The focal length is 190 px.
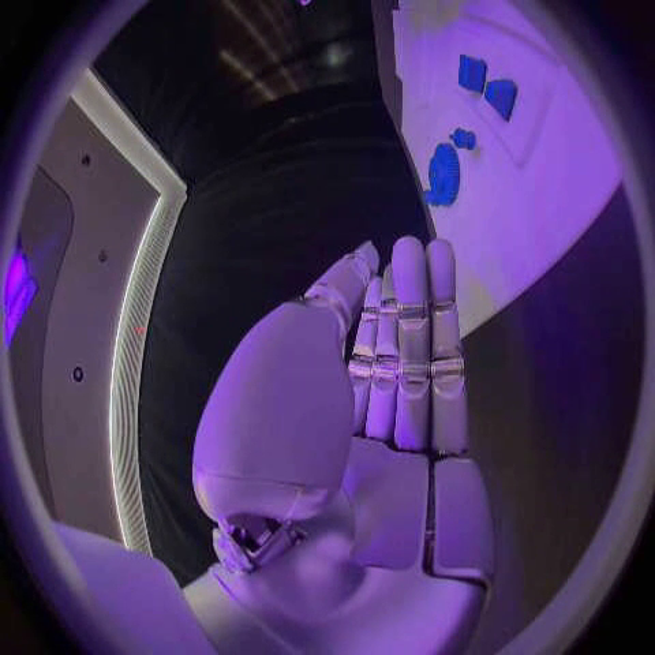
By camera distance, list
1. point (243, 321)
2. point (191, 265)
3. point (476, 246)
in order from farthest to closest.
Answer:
point (191, 265) → point (243, 321) → point (476, 246)

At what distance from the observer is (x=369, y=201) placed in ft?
2.33

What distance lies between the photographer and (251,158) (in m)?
1.05

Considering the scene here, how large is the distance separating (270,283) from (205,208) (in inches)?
37.24

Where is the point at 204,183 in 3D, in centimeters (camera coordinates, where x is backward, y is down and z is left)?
(-120.7, -100.5, 110.2)

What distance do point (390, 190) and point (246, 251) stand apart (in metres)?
0.72

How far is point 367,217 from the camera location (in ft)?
2.26

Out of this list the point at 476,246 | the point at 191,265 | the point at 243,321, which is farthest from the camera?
the point at 191,265

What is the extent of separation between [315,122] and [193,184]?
1269 millimetres

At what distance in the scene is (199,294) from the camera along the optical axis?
33.92 inches

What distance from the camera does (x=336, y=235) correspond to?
0.71 m

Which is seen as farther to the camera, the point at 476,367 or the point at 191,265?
the point at 191,265

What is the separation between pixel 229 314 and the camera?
0.76 metres

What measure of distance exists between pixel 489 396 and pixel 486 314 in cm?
6.6

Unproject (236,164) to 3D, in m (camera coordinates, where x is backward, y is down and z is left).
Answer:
(-1.096, -0.995, 0.709)

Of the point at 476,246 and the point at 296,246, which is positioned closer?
the point at 476,246

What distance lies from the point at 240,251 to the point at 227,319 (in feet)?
0.95

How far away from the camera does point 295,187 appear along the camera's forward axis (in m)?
0.84

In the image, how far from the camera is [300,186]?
32.80 inches

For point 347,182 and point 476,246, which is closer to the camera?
point 476,246

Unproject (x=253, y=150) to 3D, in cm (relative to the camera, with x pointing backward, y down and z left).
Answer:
(-108.0, -106.6, 57.6)

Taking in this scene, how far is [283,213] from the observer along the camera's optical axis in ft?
2.67

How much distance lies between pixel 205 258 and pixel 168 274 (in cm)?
49.0
